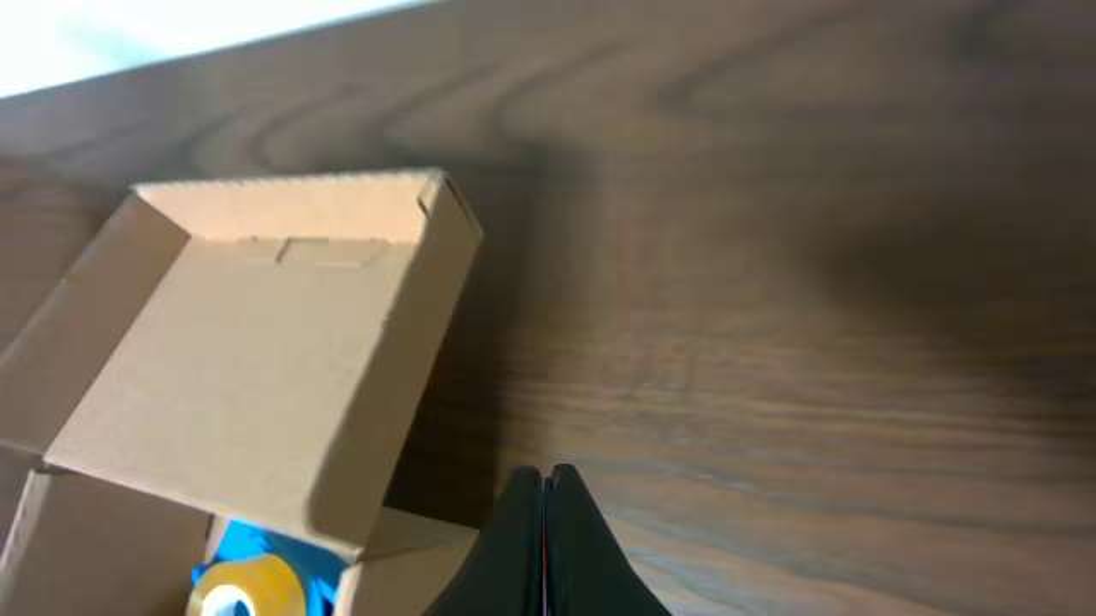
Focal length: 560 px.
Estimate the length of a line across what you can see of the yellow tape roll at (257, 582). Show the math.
Physical size ≈ 5.0 cm
Edges: (196, 585), (300, 585)
Size in pixels = 300 - 196 = 104 px
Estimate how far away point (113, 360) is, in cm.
27.8
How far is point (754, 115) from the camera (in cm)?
27.1
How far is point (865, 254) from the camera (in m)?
0.236
